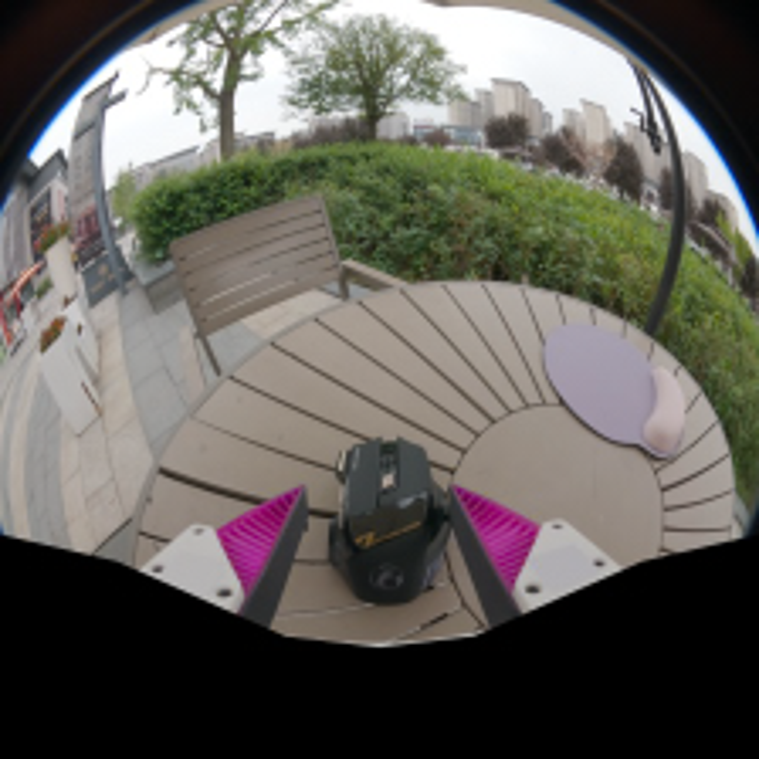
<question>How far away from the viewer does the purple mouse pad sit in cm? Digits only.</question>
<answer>30.2</answer>
